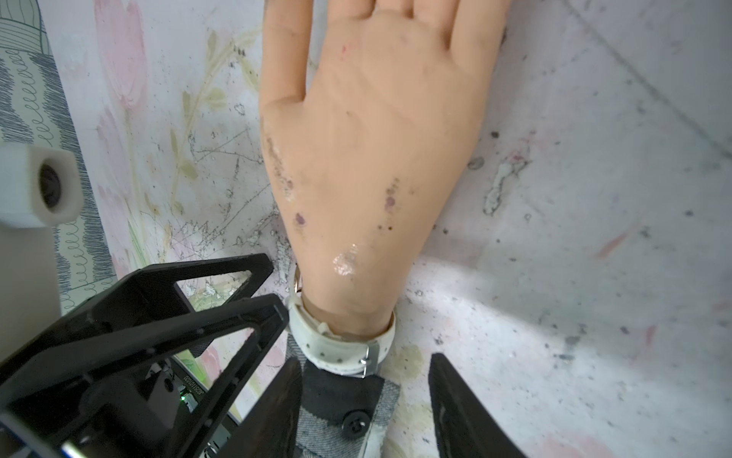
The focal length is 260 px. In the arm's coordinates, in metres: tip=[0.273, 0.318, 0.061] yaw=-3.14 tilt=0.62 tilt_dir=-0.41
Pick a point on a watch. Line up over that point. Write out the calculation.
Watch: at (341, 349)
Where the gripper would land: (392, 335)
Offset right in the image ≈ -0.016 m
Offset up in the image ≈ -0.002 m
Image right, in the arm's axes = (cos(yaw), sin(yaw)) = (cos(-3.14), sin(-3.14)) = (-1.000, -0.002)
Image up, in the arm's axes = (-sin(yaw), cos(yaw)) = (0.002, -1.000)
Move = offset right · image right + offset up · image up = -0.016 · (-1.000, -0.002) + (-0.002) · (0.002, -1.000) = (0.016, 0.002) m
Target = tip + move = (0.273, 0.318) + (0.016, 0.002) = (0.289, 0.320) m
Length of the move = √(0.016² + 0.002²) = 0.016 m
Lined up to begin with (within 0.02 m)? 0.016 < 0.02, so yes
